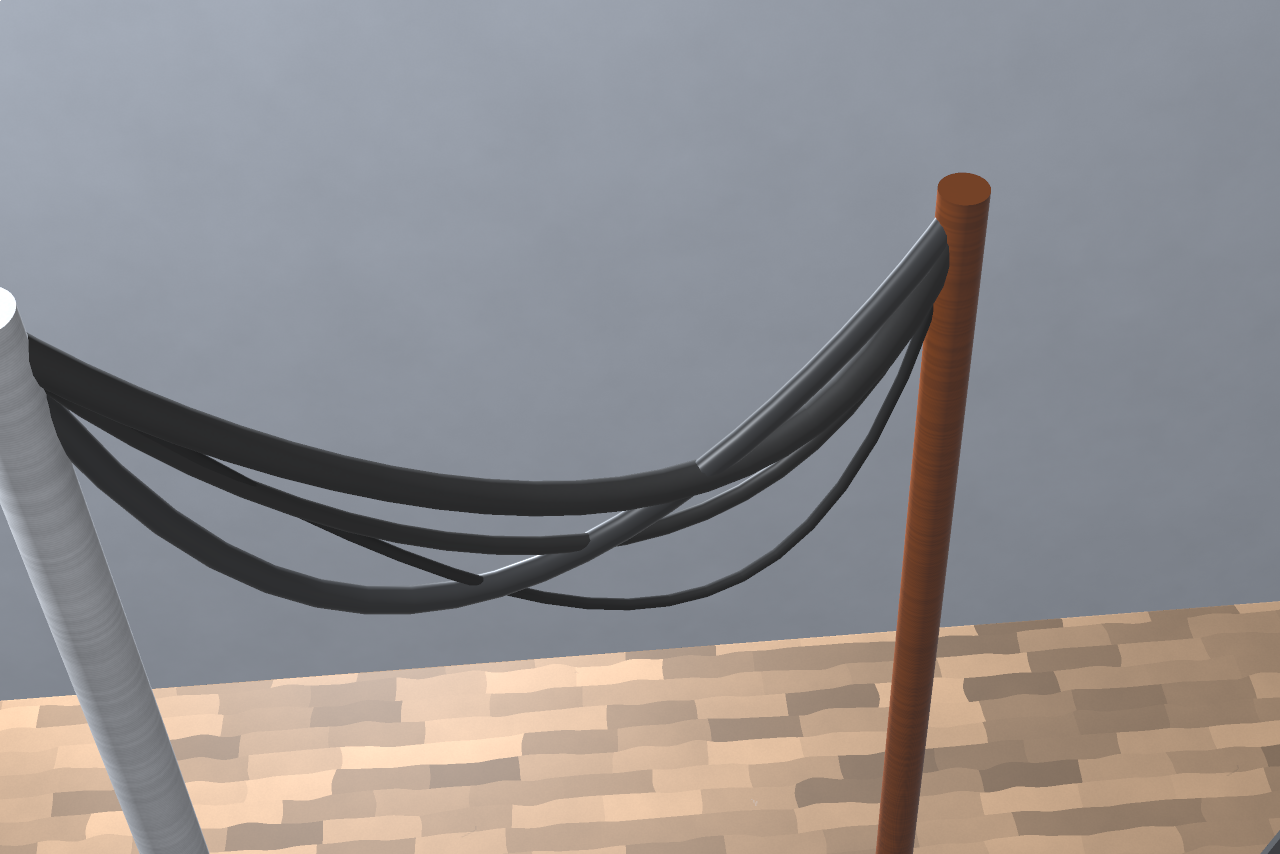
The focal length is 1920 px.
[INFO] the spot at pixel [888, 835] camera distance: 65.3 centimeters.
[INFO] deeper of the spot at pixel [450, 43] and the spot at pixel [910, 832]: The spot at pixel [450, 43].
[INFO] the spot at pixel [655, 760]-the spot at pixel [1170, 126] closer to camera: The spot at pixel [655, 760].
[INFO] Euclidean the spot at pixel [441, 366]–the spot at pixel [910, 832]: 60.4 centimeters.
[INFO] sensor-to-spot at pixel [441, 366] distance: 118.8 centimeters.
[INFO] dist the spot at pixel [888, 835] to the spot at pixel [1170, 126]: 58.5 centimeters.
